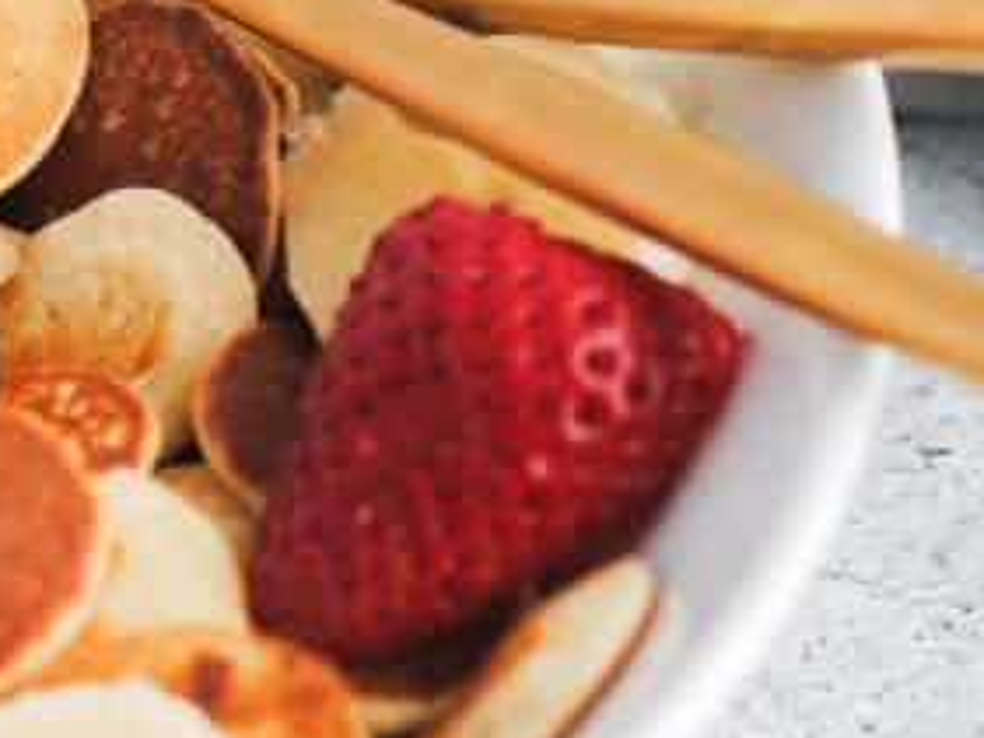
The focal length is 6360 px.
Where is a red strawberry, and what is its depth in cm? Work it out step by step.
Pixel: (481, 431)
Opposite edges: (257, 620), (656, 278)
Span in the image = sqrt((656 - 257)**2 + (620 - 278)**2) = 526 px
True span ~ 3.5 cm
Distance = focal length * true span / span in the image = 6360 * 3.5 / 526 = 42.3 cm
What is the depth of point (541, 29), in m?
0.459
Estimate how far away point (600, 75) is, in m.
0.458
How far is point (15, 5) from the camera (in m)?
0.482
